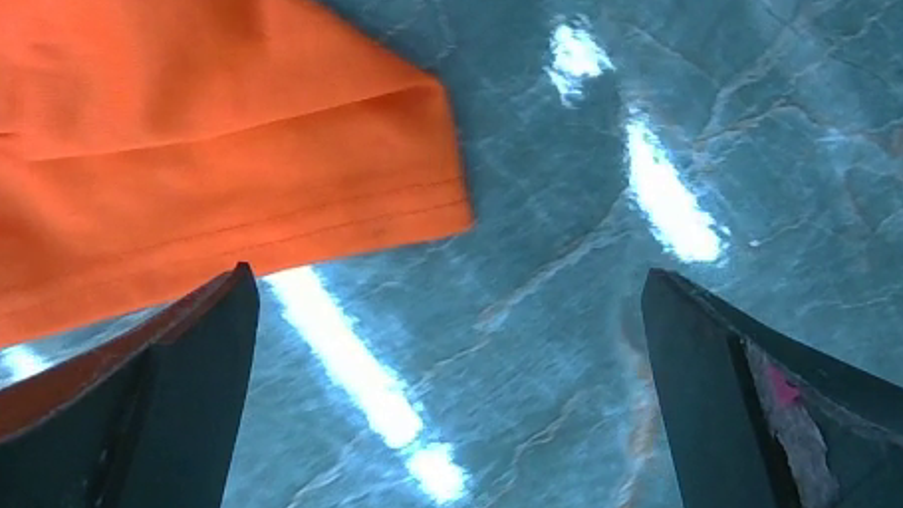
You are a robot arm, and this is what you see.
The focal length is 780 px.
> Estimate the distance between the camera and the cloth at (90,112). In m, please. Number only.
0.180
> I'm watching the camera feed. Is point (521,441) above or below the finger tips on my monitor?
below
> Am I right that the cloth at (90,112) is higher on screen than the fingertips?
yes
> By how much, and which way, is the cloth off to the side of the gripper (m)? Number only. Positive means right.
-0.084
